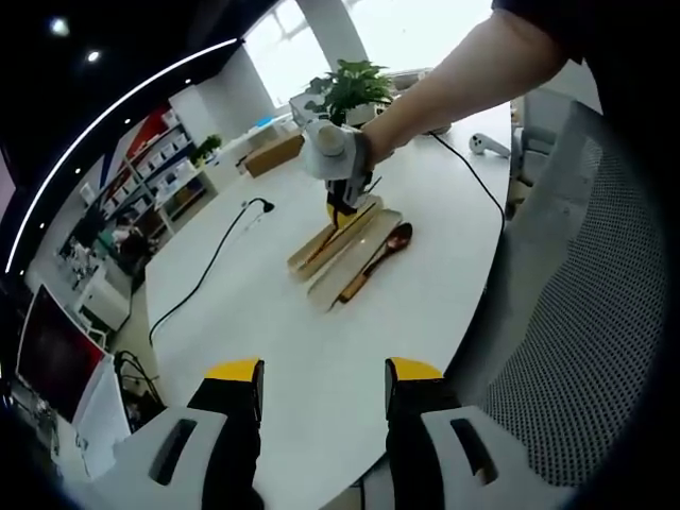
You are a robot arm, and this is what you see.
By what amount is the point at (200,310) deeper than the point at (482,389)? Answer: Approx. 10.7 in.
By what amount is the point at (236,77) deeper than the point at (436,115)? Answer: Approx. 119.9 in.
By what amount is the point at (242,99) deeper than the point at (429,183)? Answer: Approx. 125.8 in.
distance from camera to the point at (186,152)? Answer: Approx. 152.2 in.
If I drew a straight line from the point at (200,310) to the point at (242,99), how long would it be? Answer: Approx. 198.8 in.
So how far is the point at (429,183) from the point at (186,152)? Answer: Approx. 212.1 in.
